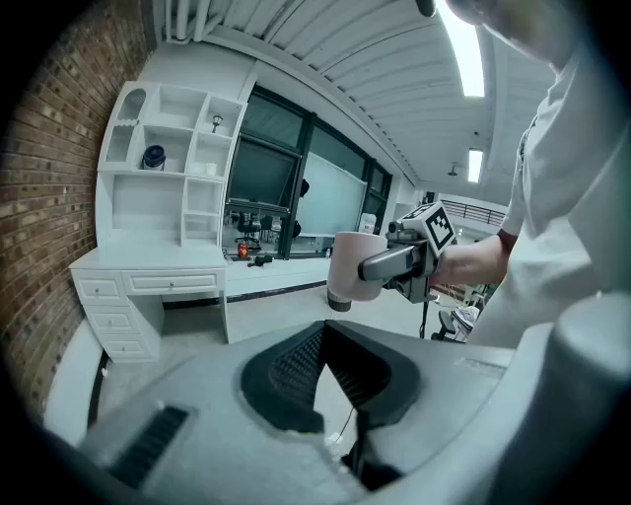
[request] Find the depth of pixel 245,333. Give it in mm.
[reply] roughly 1173 millimeters
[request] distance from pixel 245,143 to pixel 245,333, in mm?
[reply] roughly 2057 millimeters
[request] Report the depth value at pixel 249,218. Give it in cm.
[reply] roughly 184.6 centimeters
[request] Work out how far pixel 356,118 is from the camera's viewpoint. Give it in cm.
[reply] roughly 179.5 centimeters
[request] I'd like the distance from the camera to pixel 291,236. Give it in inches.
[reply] roughly 83.3 inches
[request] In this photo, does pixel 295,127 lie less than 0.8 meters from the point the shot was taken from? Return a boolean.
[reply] false
